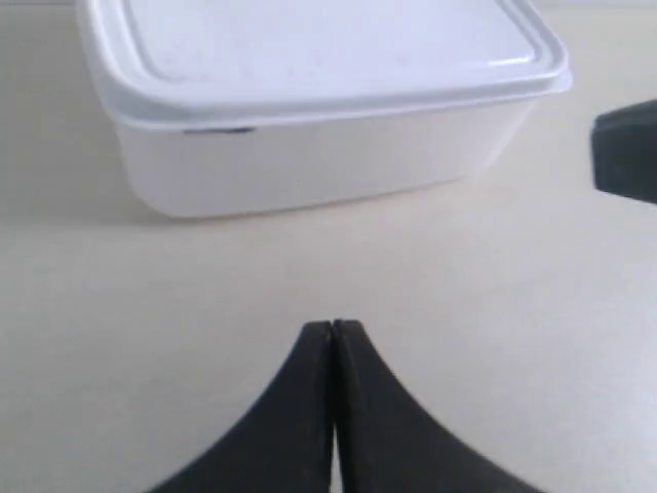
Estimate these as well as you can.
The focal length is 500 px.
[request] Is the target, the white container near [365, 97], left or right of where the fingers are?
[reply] right
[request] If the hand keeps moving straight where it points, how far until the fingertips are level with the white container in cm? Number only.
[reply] 6.8
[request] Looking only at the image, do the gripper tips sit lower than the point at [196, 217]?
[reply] yes
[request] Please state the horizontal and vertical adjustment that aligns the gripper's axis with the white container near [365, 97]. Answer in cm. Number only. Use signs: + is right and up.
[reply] [1.1, 5.3]
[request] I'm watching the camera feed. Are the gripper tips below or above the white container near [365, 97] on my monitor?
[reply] below
